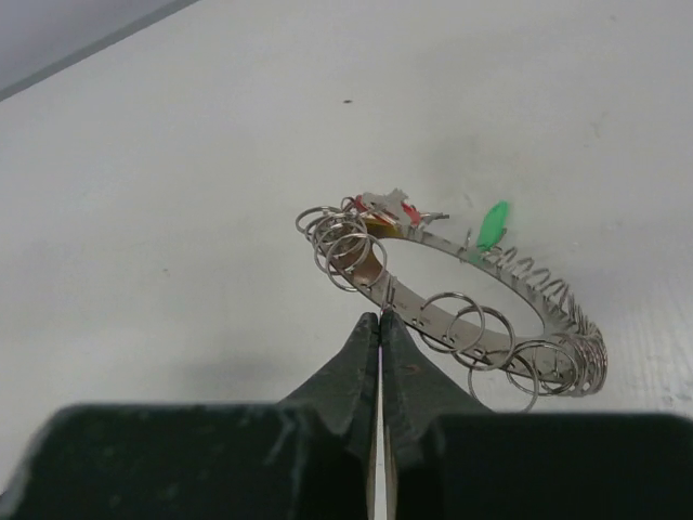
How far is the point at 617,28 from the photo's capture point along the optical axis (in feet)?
0.999

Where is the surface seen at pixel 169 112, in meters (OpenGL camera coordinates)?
(-0.189, 0.159, -0.521)

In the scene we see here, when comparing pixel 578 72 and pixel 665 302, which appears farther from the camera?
pixel 578 72

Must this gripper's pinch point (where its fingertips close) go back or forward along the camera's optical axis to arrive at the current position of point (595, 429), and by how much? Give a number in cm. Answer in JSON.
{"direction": "back", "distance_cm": 11.8}

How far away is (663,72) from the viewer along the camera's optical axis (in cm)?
28.8

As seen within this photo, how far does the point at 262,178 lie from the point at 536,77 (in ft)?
0.825

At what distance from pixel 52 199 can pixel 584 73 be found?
1.990ft

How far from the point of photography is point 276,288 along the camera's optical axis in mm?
423

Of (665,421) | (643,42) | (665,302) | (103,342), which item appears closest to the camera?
(665,421)

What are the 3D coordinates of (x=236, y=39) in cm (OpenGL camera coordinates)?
(-11.0, 22.3, -48.3)

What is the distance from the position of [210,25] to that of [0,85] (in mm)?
378

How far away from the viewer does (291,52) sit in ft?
1.460

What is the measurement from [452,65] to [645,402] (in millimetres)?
277

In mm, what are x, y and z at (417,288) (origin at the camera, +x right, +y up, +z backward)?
(55, -22, -355)

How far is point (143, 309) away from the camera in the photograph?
505 millimetres

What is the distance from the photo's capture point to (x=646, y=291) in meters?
0.280

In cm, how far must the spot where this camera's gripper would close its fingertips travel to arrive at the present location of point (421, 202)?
22.9

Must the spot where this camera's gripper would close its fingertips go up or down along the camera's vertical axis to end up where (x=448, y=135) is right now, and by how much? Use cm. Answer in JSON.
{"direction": "up", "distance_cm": 11.5}

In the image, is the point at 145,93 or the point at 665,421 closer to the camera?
the point at 665,421

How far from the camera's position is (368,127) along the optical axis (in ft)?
1.295

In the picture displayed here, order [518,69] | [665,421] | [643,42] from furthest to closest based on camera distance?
1. [518,69]
2. [643,42]
3. [665,421]

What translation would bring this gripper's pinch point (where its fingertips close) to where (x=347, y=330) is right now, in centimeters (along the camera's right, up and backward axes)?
(-1.0, -3.9, -23.5)

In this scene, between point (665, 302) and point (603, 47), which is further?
point (603, 47)

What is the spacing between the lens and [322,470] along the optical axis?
4.0cm

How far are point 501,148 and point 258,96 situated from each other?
246 mm

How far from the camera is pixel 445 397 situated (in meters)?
0.079

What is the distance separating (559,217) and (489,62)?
0.132 metres
